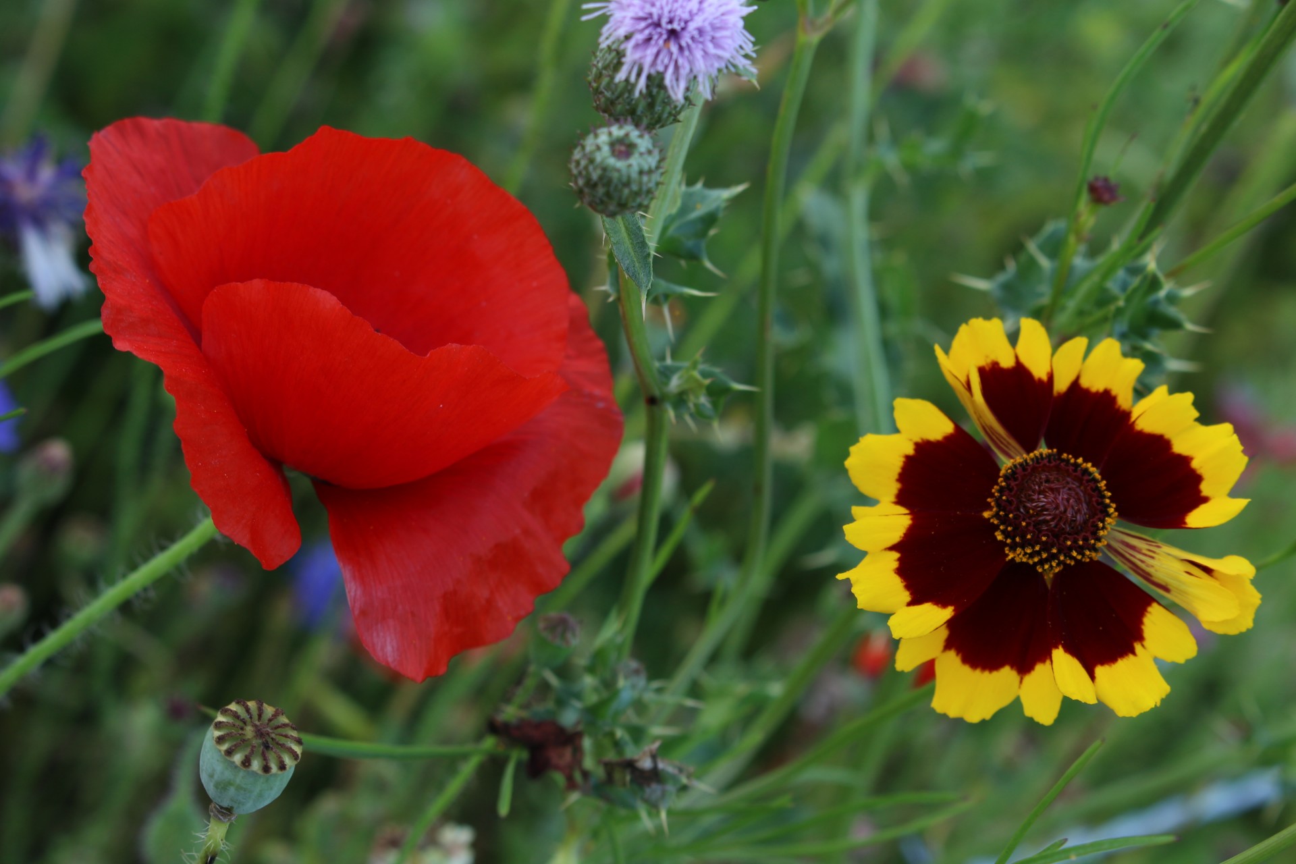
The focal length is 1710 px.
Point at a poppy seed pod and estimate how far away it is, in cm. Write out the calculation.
Pixel: (248, 755)
Endpoints: (226, 808), (268, 706)
Size in the image = sqrt((268 - 226)^2 + (808 - 706)^2) = 110 px
True size ≈ 1.3 cm
Depth = focal length * true size / size in the image = 1710 * 1.3 / 110 = 20.2 cm
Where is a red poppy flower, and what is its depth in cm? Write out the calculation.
Pixel: (362, 364)
Endpoints: (132, 119), (560, 578)
Size in the image = sqrt((560 - 132)^2 + (578 - 119)^2) = 628 px
True size ≈ 7.9 cm
Depth = focal length * true size / size in the image = 1710 * 7.9 / 628 = 21.5 cm
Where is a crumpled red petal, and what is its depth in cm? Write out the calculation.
Pixel: (163, 332)
Endpoints: (121, 122), (264, 565)
Size in the image = sqrt((264 - 121)^2 + (565 - 122)^2) = 466 px
True size ≈ 5.5 cm
Depth = focal length * true size / size in the image = 1710 * 5.5 / 466 = 20.2 cm
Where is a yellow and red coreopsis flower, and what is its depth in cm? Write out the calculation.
Pixel: (1046, 528)
Endpoints: (852, 451), (1252, 614)
Size in the image = sqrt((1252 - 852)^2 + (614 - 451)^2) = 432 px
True size ≈ 5.5 cm
Depth = focal length * true size / size in the image = 1710 * 5.5 / 432 = 21.8 cm
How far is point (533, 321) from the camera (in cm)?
22.8
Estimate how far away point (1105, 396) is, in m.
0.221
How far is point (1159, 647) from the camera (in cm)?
21.3
